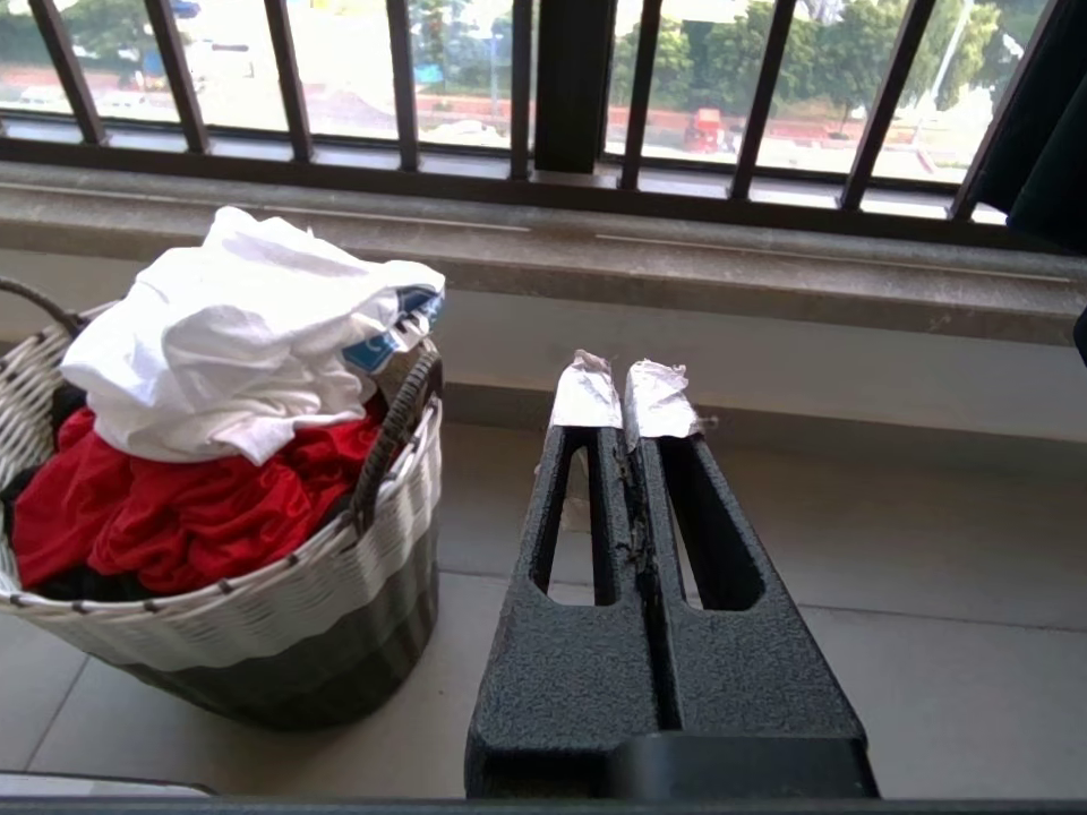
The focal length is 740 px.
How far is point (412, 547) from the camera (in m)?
0.63
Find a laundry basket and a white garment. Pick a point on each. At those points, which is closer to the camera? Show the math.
Laundry basket: at (284, 646), depth ≈ 56.6 cm
White garment: at (254, 326), depth ≈ 47.8 cm
Comparison: 47.8 < 56.6
Closer: white garment
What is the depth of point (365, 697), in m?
0.74
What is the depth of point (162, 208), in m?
0.90
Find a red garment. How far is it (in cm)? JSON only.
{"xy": [183, 524], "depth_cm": 48.6}
